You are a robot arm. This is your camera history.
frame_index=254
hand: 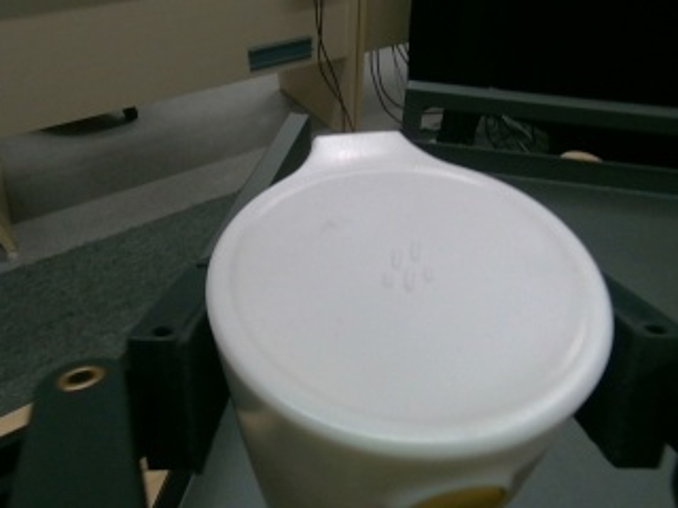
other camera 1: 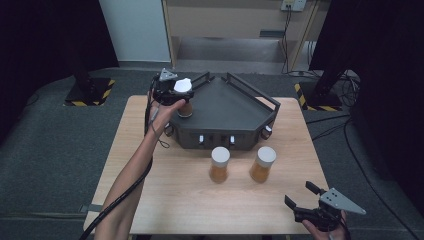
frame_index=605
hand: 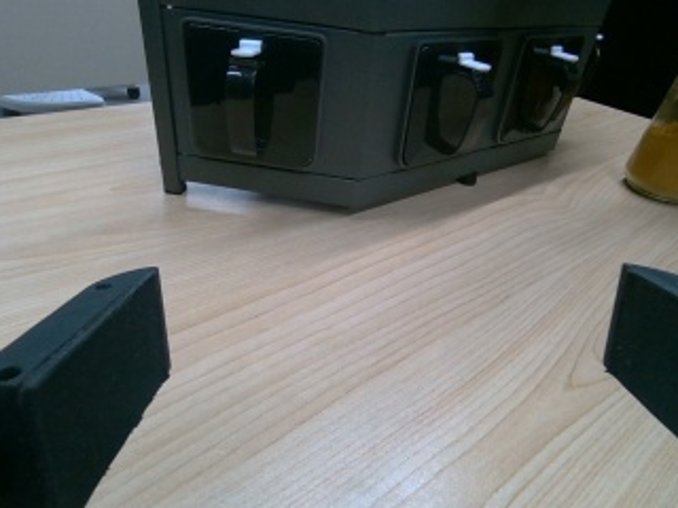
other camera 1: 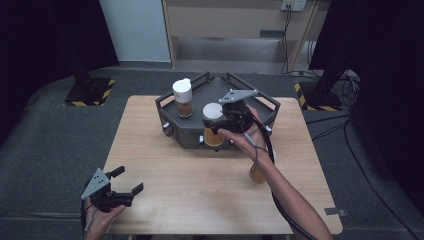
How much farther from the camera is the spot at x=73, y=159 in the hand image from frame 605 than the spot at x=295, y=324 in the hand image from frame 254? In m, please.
0.31

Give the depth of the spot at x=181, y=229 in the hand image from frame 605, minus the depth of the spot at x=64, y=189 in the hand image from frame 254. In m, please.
-1.35

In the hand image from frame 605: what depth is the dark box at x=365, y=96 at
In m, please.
0.29

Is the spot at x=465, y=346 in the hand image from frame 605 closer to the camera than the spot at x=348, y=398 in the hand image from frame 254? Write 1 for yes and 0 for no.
0

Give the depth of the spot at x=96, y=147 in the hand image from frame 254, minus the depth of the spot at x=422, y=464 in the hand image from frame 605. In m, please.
1.71

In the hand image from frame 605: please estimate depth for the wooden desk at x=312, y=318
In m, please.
0.24

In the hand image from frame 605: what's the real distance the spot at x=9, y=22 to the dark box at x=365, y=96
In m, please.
1.43

